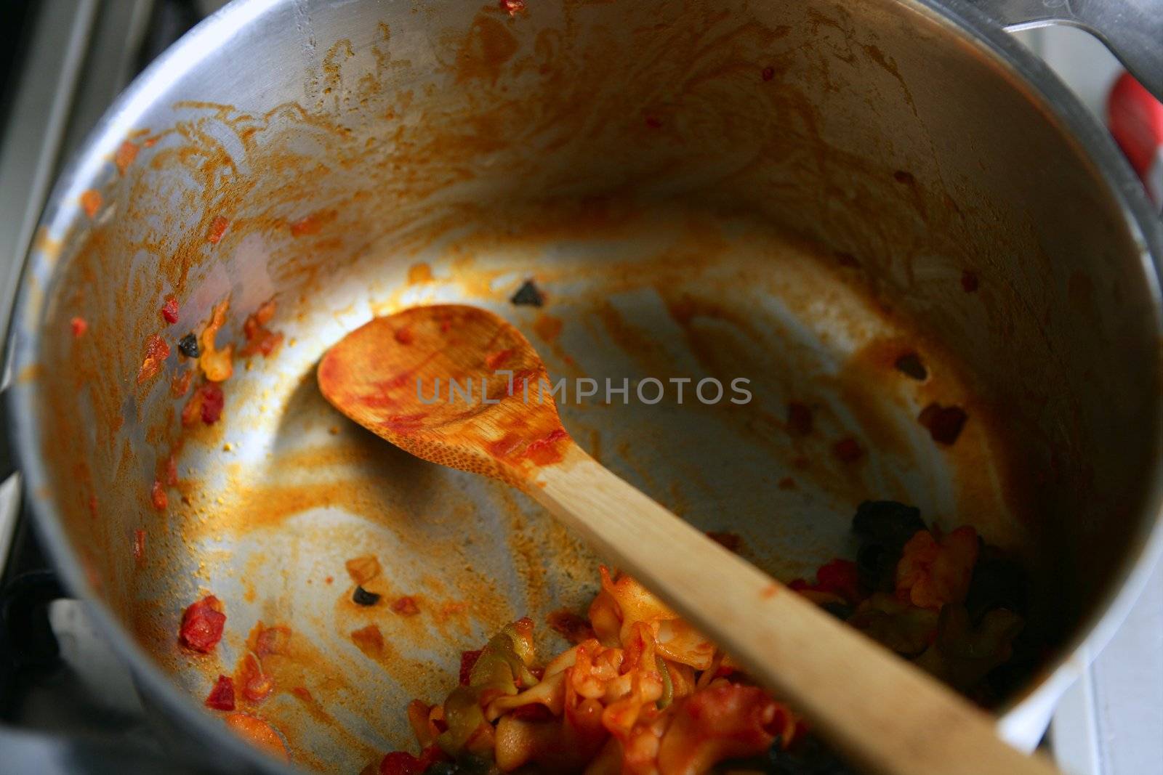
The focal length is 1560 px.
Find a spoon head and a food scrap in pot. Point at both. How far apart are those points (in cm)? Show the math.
Spoon head: at (448, 391), depth ≈ 43.3 cm
Food scrap in pot: at (209, 350), depth ≈ 43.6 cm
Gap in the image plane ≈ 6.8 cm
Depth gap = 43.6 - 43.3 = 0.3 cm
Straight-line distance = √(gap in the image plane² + depth gap²) = √(6.8² + 0.3²) = 6.8 cm
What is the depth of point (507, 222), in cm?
47.7
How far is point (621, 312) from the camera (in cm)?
46.8
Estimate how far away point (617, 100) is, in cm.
45.0
